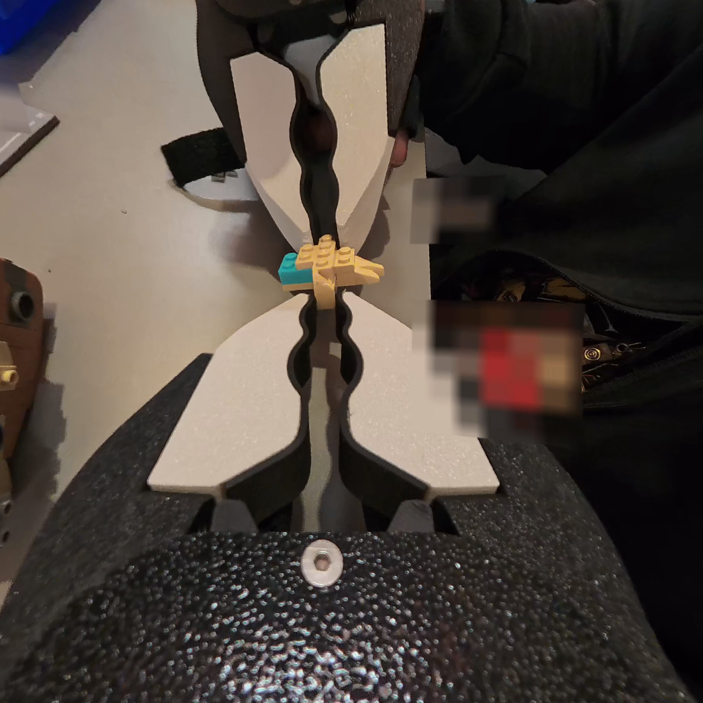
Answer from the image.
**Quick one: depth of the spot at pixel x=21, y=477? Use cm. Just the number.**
12.5

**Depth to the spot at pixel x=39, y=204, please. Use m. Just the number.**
0.165

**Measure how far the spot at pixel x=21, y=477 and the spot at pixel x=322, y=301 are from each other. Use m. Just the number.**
0.131

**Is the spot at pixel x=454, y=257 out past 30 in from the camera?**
no

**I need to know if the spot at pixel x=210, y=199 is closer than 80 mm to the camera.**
no

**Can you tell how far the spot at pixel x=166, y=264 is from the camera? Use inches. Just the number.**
6.8

